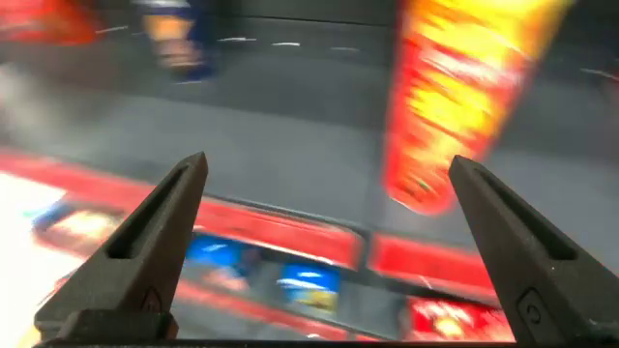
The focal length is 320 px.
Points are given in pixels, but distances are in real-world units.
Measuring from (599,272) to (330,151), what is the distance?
291 mm

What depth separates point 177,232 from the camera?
0.310 feet

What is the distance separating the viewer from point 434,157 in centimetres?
25.1

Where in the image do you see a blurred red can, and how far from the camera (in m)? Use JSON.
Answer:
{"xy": [455, 97], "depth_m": 0.211}

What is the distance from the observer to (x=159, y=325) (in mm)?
62

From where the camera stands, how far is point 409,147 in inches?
10.13

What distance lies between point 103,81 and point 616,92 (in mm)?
693

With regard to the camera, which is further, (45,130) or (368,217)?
(45,130)

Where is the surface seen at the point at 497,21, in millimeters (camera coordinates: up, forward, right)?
(82, 168, 102)

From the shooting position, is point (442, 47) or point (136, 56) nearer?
point (442, 47)

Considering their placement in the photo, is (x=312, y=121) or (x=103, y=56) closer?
(x=312, y=121)

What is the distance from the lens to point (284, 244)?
0.320 meters

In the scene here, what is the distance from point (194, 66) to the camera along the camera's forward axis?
466 millimetres

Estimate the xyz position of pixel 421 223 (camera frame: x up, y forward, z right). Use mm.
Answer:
(-47, 293, 106)

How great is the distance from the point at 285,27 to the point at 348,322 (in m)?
0.525

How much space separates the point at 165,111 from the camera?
0.428 m

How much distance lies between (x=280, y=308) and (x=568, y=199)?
1.552 feet

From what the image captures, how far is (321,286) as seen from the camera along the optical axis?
1.676 ft
